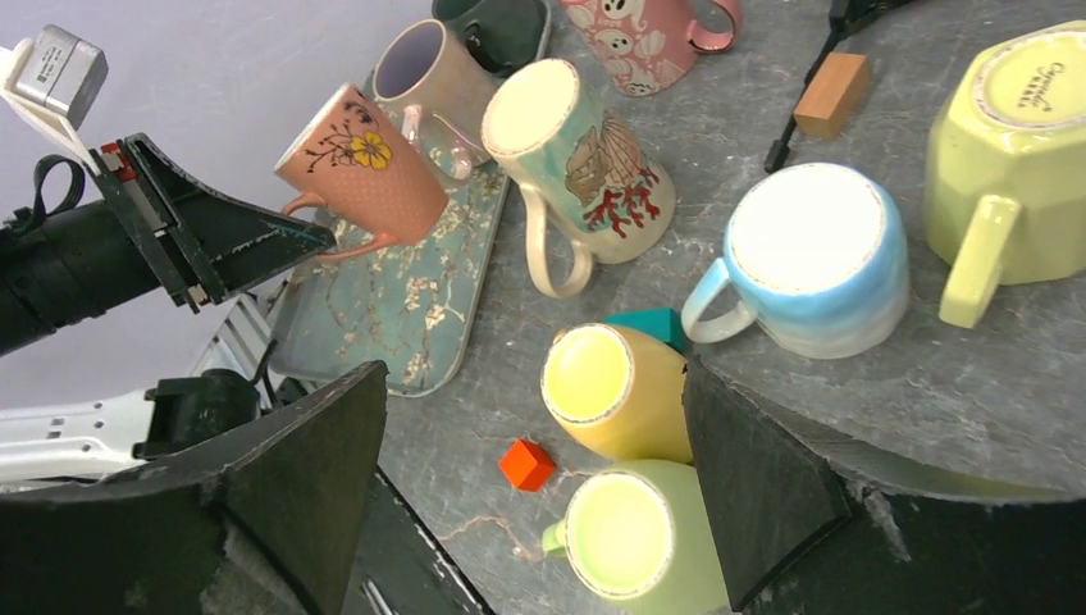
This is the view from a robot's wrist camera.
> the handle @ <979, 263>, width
1.9 cm
